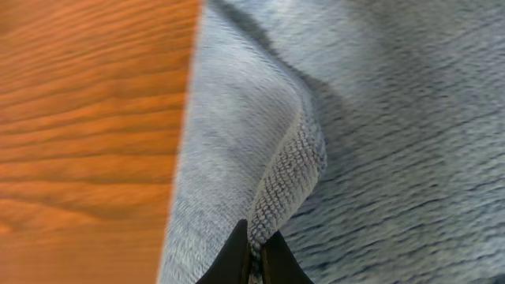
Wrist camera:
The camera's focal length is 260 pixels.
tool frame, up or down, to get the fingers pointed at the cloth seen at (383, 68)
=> up
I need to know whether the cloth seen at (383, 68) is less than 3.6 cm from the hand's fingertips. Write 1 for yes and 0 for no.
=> 0
